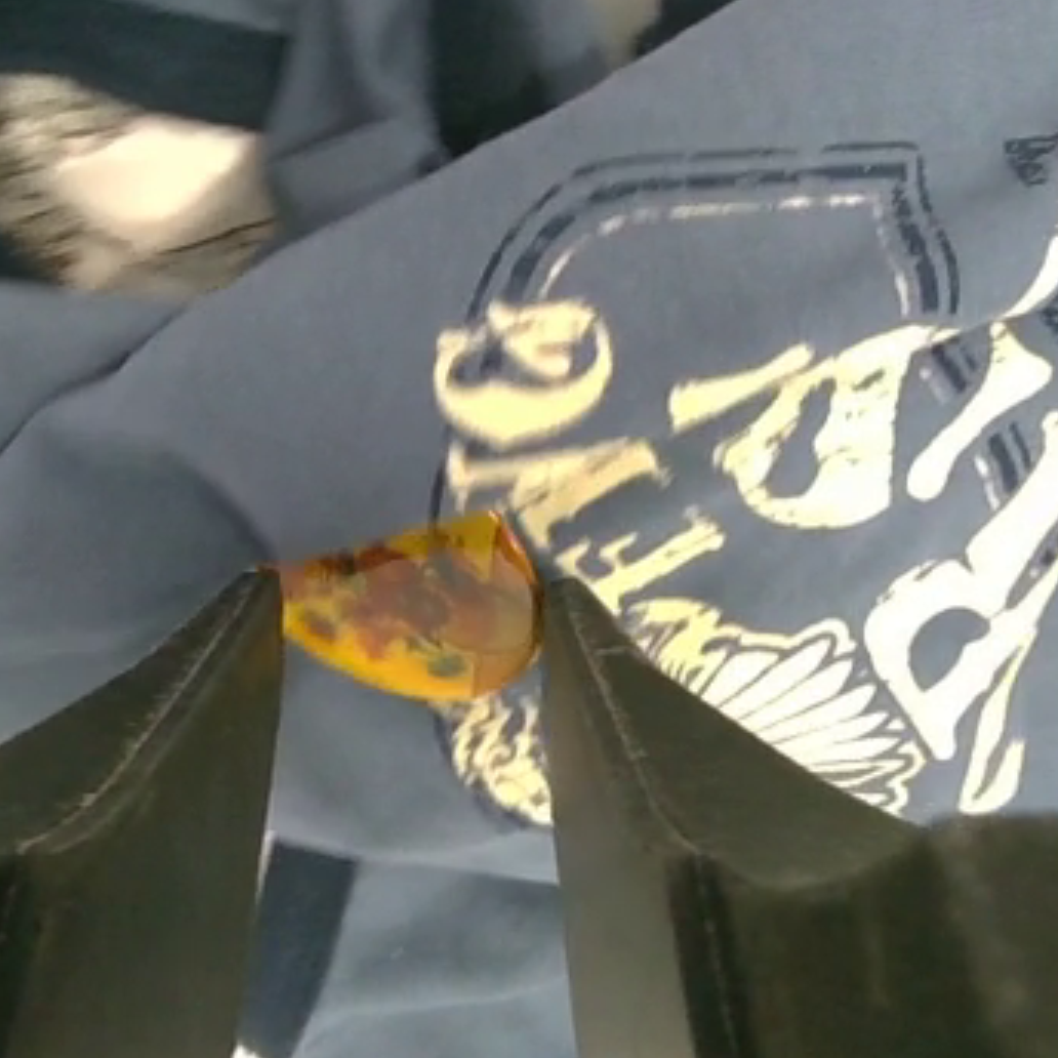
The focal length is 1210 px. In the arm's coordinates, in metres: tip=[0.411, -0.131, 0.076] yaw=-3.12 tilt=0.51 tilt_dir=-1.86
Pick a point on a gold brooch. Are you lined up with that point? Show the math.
Gold brooch: pixel (422, 598)
Spot straight below the gripper: (408, 603)
Offset right in the picture: about 0.000 m
Offset up in the picture: about 0.007 m
Picture right, in the arm's axes = (cos(yaw), sin(yaw)) = (cos(-3.12), sin(-3.12)) = (-1.000, -0.022)
Picture up, in the arm's axes = (-sin(yaw), cos(yaw)) = (0.022, -1.000)
Move = offset right * picture right + offset up * picture up = 0.000 * (-1.000, -0.022) + 0.007 * (0.022, -1.000) = (0.000, -0.007) m
New position = tip + move = (0.411, -0.131) + (0.000, -0.007) = (0.411, -0.138) m
Length of the move = sqrt(0.000^2 + (-0.007)^2) = 0.007 m
Lined up (within 0.02 m)? 0.007 < 0.02, so yes
